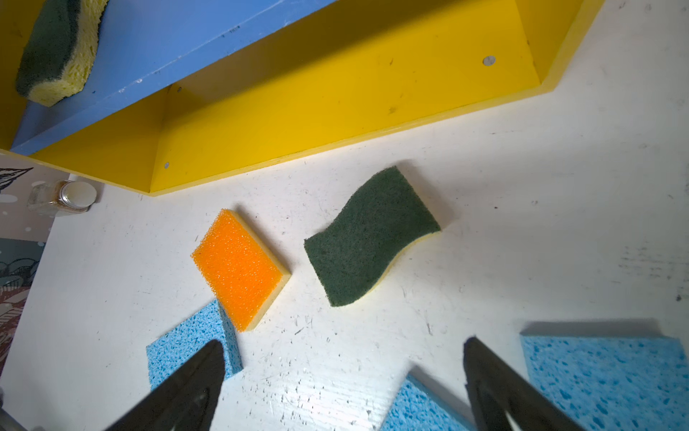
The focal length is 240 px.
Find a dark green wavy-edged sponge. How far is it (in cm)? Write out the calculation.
Position in the image: (384, 219)
Edge pixels: (318, 278), (416, 194)
Span in the image = √((416 − 318)² + (278 − 194)²) = 129 px
Physical span ≈ 10.9 cm
Distance from the camera = focal length × physical span ÷ span in the image = 240 × 10.9 ÷ 129 = 20.3 cm
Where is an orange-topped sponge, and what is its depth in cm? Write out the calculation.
Position in the image: (242, 271)
Edge pixels: (213, 290), (265, 245)
Span in the image = √((265 − 213)² + (290 − 245)²) = 69 px
Physical span ≈ 7.5 cm
Distance from the camera = focal length × physical span ÷ span in the image = 240 × 7.5 ÷ 69 = 26.1 cm
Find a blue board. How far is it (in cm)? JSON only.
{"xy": [161, 38], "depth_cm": 17.4}
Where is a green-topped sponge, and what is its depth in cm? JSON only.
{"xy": [58, 56], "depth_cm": 19.5}
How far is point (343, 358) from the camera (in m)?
0.213
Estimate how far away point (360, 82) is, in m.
0.261
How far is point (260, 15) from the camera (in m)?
0.133
